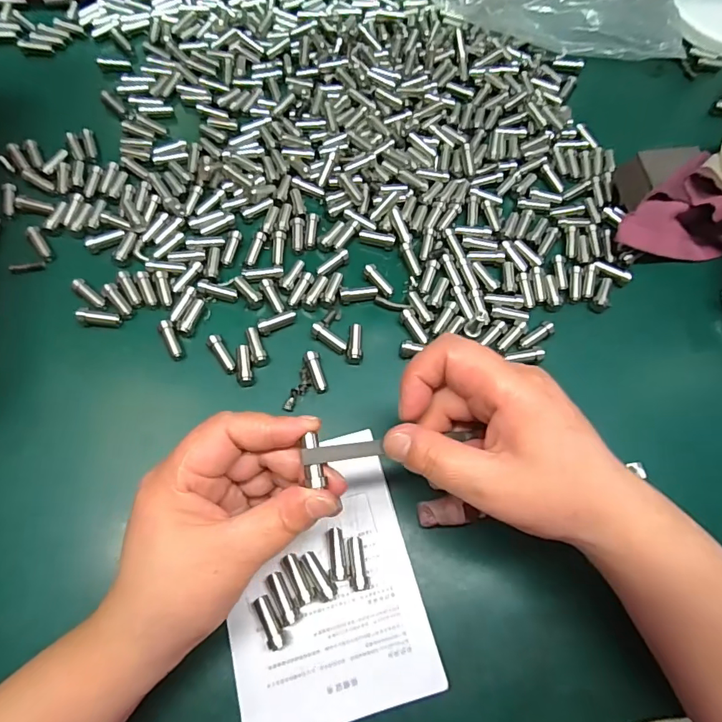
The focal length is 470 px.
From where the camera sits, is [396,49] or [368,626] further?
[396,49]

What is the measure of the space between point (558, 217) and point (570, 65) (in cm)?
19.1

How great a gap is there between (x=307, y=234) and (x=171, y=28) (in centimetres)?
26.2

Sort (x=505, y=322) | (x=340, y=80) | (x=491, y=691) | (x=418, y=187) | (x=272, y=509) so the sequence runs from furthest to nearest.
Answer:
(x=340, y=80), (x=418, y=187), (x=505, y=322), (x=491, y=691), (x=272, y=509)

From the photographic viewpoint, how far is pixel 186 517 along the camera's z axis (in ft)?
0.644

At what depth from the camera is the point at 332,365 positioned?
314mm

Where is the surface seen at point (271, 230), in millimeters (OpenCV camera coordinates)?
(-67, -97, 345)

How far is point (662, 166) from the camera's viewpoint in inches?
13.67

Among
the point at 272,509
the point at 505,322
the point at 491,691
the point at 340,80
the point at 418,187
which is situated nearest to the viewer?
the point at 272,509

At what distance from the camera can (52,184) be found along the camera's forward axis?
35.2cm

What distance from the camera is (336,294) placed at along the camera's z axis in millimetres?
326

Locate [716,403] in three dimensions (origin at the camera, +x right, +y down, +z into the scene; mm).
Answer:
(276, 33, 373)

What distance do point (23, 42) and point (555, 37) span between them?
48.4 cm

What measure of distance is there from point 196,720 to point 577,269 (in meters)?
0.365

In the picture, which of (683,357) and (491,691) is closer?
(491,691)

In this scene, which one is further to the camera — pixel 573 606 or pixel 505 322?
pixel 505 322

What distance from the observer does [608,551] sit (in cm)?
20.7

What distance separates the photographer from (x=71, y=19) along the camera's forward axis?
0.423m

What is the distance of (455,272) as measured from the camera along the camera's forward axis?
34.3cm

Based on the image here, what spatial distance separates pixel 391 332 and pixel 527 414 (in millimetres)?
139

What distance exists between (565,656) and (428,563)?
83mm

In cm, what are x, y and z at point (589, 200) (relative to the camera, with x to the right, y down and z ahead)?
(18.3, -12.9, 38.1)

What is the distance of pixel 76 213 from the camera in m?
0.340
